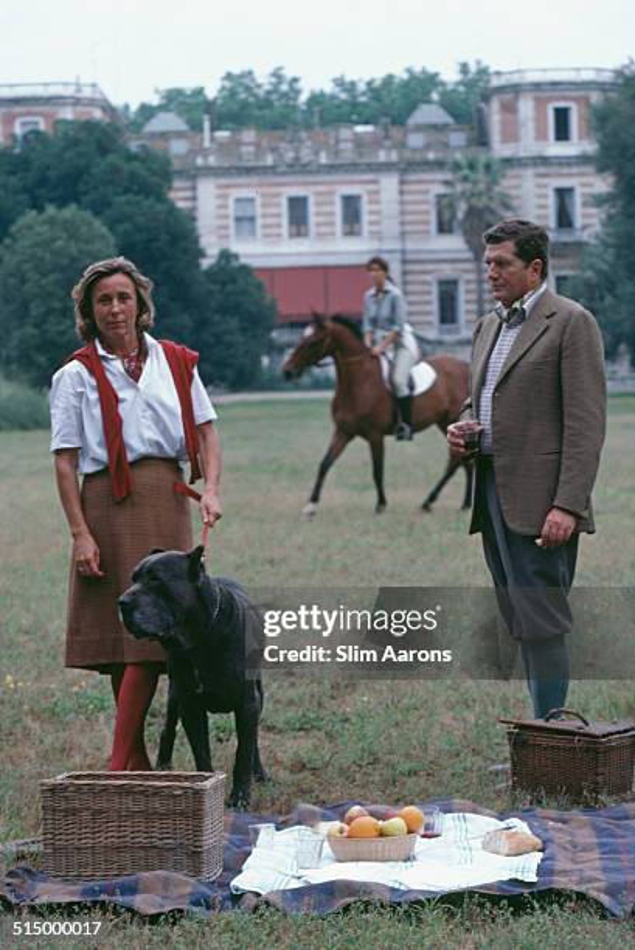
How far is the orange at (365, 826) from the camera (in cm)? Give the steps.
Endpoints: (347, 827), (380, 827)
Real size ~ 9.5 cm
Apparent size = 380 - 347 = 33 px
Focal length ~ 3030 px
Depth = focal length * real size / apparent size = 3030 * 9.5 / 33 = 872.3 cm
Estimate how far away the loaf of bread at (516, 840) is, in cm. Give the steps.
Endpoints: (482, 843), (542, 844)
Real size ~ 17.5 cm
Apparent size = sqrt((542 - 482)**2 + (844 - 843)**2) = 60 px
Depth = focal length * real size / apparent size = 3030 * 17.5 / 60 = 883.8 cm
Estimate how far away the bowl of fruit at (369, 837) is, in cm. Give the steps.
Endpoints: (326, 833), (423, 831)
Real size ~ 28.2 cm
Apparent size = sqrt((423 - 326)**2 + (833 - 831)**2) = 97 px
Depth = focal length * real size / apparent size = 3030 * 28.2 / 97 = 880.9 cm
